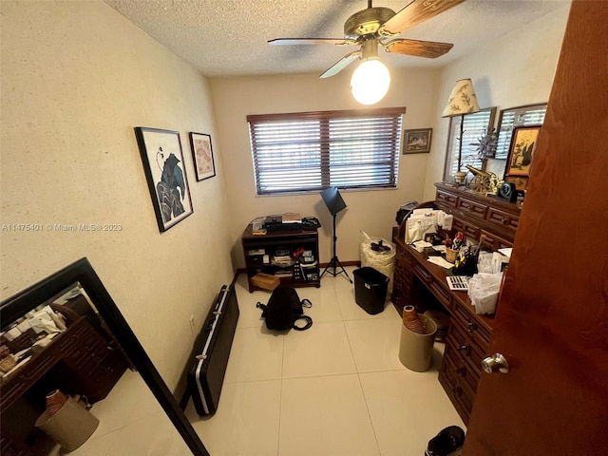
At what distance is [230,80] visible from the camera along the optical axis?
2582 mm

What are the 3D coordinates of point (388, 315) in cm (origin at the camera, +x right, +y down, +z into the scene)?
(85, 88, 240)

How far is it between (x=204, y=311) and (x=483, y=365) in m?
1.96

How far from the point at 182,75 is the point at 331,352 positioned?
2602 millimetres

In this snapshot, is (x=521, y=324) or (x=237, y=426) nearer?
(x=521, y=324)

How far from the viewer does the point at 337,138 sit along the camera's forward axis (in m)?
2.85

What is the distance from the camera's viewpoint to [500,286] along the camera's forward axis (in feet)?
3.94

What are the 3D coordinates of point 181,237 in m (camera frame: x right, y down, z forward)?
(-0.91, 0.07, 1.77)

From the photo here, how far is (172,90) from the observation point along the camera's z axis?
178 cm

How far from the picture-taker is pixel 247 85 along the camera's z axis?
260cm

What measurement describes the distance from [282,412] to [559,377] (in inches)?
59.4

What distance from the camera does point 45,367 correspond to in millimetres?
716

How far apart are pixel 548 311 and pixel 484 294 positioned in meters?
0.70

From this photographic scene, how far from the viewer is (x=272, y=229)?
2770 mm

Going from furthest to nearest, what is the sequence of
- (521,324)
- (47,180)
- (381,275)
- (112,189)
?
1. (381,275)
2. (112,189)
3. (47,180)
4. (521,324)

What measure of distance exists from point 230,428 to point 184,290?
940 mm

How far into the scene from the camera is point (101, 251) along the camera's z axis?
103 cm

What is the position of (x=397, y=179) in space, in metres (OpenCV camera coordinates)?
(1.17, -0.61, 2.99)

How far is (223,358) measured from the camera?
183 centimetres

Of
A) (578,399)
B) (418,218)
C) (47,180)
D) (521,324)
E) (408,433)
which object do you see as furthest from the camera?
(418,218)

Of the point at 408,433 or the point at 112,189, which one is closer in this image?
the point at 112,189

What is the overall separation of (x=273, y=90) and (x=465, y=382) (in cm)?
301

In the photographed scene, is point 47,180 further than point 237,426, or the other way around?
point 237,426
